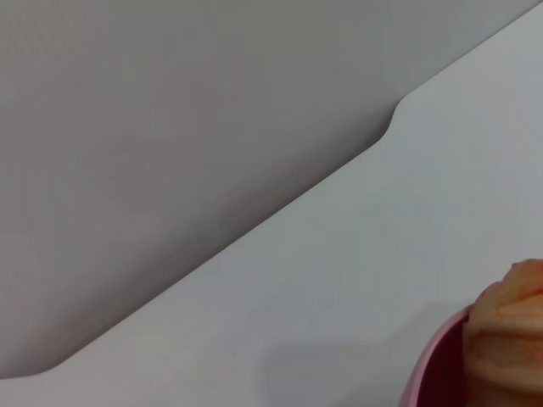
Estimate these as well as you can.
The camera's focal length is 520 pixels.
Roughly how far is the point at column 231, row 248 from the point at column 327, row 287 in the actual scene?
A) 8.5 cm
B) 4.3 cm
A
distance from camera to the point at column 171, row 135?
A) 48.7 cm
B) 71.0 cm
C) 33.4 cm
C
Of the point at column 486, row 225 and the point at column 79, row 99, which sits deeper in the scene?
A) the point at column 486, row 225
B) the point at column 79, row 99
A
